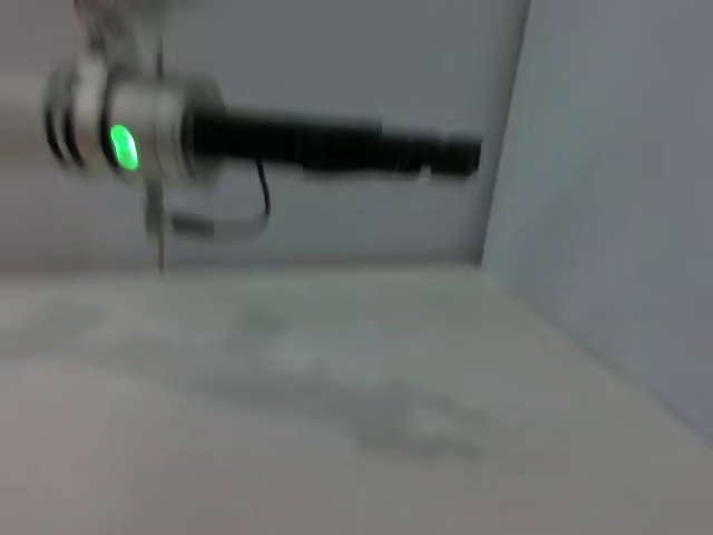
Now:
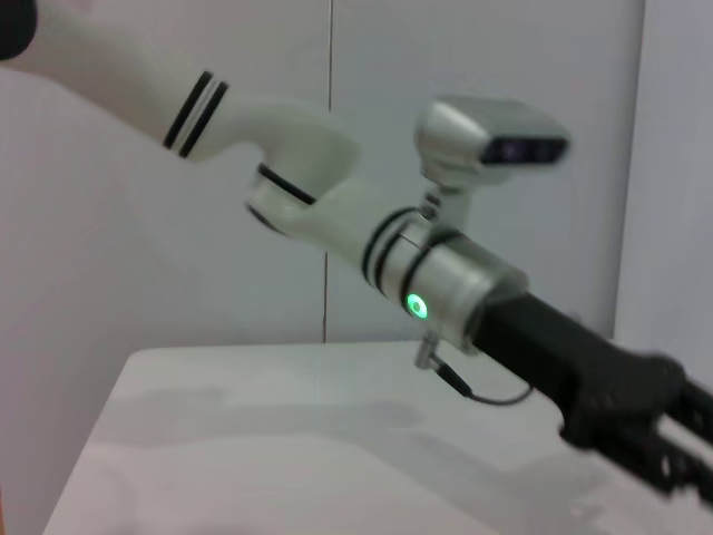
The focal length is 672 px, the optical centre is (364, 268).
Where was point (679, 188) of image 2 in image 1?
[565, 115]
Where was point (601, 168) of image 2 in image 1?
[484, 81]
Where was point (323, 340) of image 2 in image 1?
[161, 270]
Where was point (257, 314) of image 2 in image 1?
[75, 238]
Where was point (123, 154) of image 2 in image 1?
out of view
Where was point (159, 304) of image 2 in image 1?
out of view
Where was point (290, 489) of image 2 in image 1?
[88, 510]
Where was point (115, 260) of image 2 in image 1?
out of view
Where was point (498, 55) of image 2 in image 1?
out of view
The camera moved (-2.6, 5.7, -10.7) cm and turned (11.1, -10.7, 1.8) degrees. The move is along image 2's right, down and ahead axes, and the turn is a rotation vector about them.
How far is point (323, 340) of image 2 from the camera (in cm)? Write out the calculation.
In image 1: (161, 270)
Lens distortion: small
With the camera's turn undone = (161, 270) rotated by (-11.1, 10.7, -1.8) degrees = (292, 404)
Shift in y = 404 - 340 = 64 px
Pixels from centre = 404 - 268 = 136 px
Depth = (focal length × move down - pixels from centre × move ahead) / shift = (672 × 5.7 - 136 × (-10.7)) / 64 = (3830.4 - (-1455.2)) / 64 = 5285.6 / 64 = 82.6 cm
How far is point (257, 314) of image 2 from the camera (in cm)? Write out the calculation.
In image 1: (75, 238)
Lens distortion: small
With the camera's turn undone = (75, 238) rotated by (-11.1, 10.7, -1.8) degrees = (213, 374)
Shift in y = 374 - 314 = 60 px
Pixels from centre = 374 - 268 = 106 px
Depth = (focal length × move down - pixels from centre × move ahead) / shift = (672 × 5.7 - 106 × (-10.7)) / 60 = (3830.4 - (-1134.2)) / 60 = 4964.6 / 60 = 82.7 cm
